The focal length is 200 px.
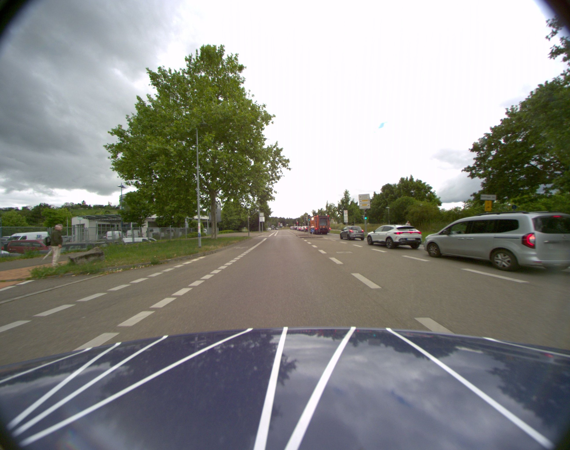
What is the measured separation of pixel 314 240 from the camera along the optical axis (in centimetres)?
2156

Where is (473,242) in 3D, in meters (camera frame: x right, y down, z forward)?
(6.58, 0.55, 7.01)

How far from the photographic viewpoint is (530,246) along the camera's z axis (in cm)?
553

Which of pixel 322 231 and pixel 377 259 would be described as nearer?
pixel 377 259

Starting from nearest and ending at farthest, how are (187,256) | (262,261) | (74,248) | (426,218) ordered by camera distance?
(262,261) < (187,256) < (74,248) < (426,218)

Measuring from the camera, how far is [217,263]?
9.24 meters

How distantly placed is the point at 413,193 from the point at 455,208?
9.84m

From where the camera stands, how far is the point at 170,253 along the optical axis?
1100cm

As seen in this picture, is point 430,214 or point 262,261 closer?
point 262,261

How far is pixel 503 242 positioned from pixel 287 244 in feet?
45.2

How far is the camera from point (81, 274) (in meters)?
6.97

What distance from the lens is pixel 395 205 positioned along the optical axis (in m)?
32.4

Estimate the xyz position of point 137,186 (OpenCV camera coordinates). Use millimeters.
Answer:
(-10294, -2830, 13830)

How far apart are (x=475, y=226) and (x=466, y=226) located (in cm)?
40

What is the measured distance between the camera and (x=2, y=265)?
9.37 m

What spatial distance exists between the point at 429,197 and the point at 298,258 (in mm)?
32217

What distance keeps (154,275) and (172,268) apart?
117 centimetres

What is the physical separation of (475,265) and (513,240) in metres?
2.35

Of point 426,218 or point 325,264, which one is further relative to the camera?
point 426,218

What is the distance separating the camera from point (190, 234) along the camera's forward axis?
102ft

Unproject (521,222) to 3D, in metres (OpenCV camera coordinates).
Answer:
(6.89, -0.14, 5.85)

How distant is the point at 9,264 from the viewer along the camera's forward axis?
31.5 ft

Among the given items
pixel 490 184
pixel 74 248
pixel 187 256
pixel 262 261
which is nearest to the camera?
pixel 262 261
